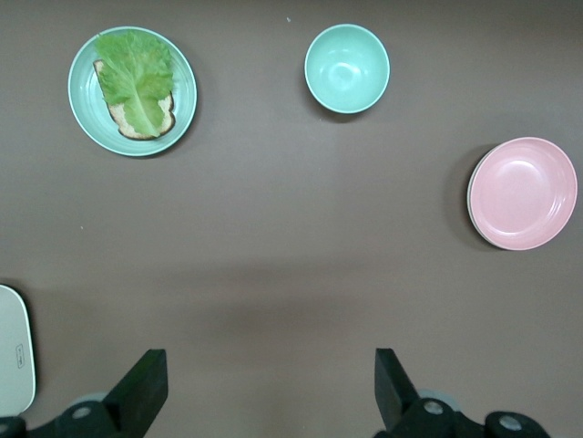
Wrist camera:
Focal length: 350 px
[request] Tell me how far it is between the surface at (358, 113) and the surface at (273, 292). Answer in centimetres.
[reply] 34.7 centimetres
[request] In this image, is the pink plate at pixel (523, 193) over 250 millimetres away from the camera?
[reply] Yes
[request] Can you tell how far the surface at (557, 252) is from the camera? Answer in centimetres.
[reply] 65.8 centimetres
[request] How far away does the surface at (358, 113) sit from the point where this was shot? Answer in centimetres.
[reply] 61.0 centimetres
